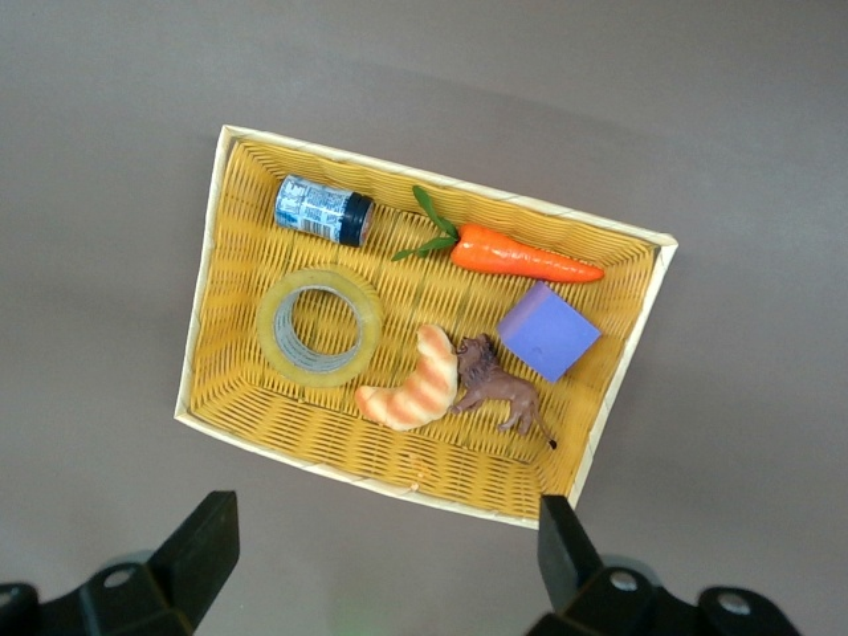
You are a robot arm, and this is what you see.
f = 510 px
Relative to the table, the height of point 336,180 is 3.0 cm.
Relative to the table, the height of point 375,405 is 2.6 cm.
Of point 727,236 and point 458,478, point 458,478 is higher.
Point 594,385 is 4.2 cm above the table.
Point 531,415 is 1.9 cm above the table.
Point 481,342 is 2.5 cm above the table.
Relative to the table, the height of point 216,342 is 3.3 cm.
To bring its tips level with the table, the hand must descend 35.0 cm.
